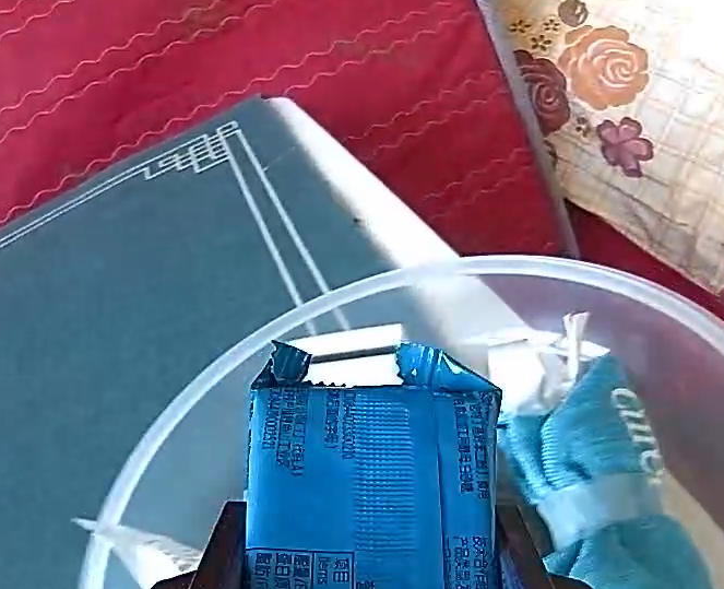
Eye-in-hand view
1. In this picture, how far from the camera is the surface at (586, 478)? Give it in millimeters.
162 mm
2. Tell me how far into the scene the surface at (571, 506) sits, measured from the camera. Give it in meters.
0.161 m
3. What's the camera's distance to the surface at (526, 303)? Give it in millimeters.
251 mm
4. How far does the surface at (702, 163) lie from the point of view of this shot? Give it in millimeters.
770 mm
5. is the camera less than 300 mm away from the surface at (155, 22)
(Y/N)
N
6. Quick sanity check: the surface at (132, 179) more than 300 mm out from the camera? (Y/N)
Y
